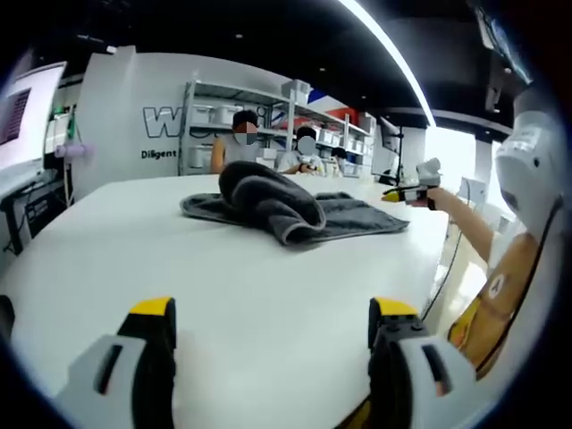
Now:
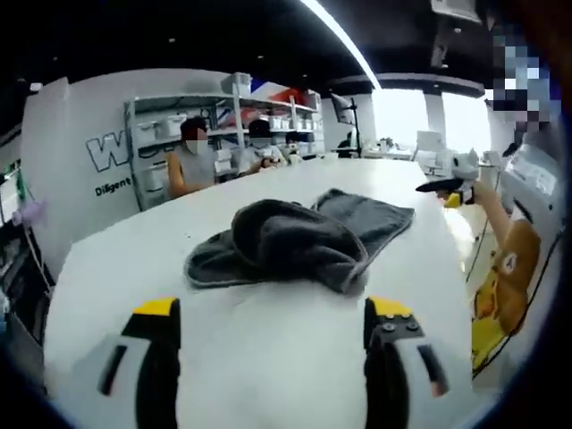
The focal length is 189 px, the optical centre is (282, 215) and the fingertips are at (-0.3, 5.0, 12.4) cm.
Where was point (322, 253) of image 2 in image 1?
[276, 205]
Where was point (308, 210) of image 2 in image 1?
[285, 178]
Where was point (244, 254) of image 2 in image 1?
[226, 200]
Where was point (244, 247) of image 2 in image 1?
[226, 193]
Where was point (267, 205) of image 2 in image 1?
[253, 167]
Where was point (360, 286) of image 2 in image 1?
[305, 247]
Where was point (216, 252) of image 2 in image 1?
[212, 200]
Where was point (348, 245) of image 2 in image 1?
[311, 214]
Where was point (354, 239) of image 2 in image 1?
[318, 210]
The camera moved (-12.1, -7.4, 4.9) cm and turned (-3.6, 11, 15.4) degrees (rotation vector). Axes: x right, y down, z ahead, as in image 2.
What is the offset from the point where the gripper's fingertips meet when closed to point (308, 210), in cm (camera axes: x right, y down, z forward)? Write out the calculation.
Same point in image 1: (285, 178)
Lens distortion: small
Corrected for the turn = (285, 178) rotated by (3.6, -11, -15.4) degrees = (237, 170)
Disparity in x = 237 - 308 = -71 px
Pixels from centre = 237 - 282 = -45 px
Depth = (focal length × move right - pixels from centre × move ahead) / disparity = (189 × (-12.1) - (-45) × 4.9) / (-71) = (-2286.9 - (-220.5)) / (-71) = -2066.4 / (-71) = 29.1 cm
Right of the camera = (x - centre x) × depth / focal length = (308 - 282) × 29.1 / 189 = 4.0 cm
Down from the camera = (y - centre y) × depth / focal length = (210 - 215) × 29.1 / 189 = -0.8 cm
Offset = (right, down, depth) - fingertips = (4.0, -0.8, 29.1) - (-0.3, 5.0, 12.4) = (4.3, -5.8, 16.7) cm
Between the fingers? no
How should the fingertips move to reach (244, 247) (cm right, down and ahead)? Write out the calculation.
Same point in image 1: (226, 193)
Lens distortion: small
Corrected for the turn = (226, 193) rotated by (3.6, -11, -15.4) degrees = (177, 201)
Disparity in x = 177 - 244 = -67 px
Pixels from centre = 177 - 282 = -105 px
Depth = (focal length × move right - pixels from centre × move ahead) / disparity = (189 × (-12.1) - (-105) × 4.9) / (-67) = (-2286.9 - (-514.5)) / (-67) = -1772.4 / (-67) = 26.5 cm
Right of the camera = (x - centre x) × depth / focal length = (244 - 282) × 26.5 / 189 = -5.3 cm
Down from the camera = (y - centre y) × depth / focal length = (247 - 215) × 26.5 / 189 = 4.5 cm
Offset = (right, down, depth) - fingertips = (-5.3, 4.5, 26.5) - (-0.3, 5.0, 12.4) = (-5.0, -0.5, 14.1) cm
Between the fingers? no
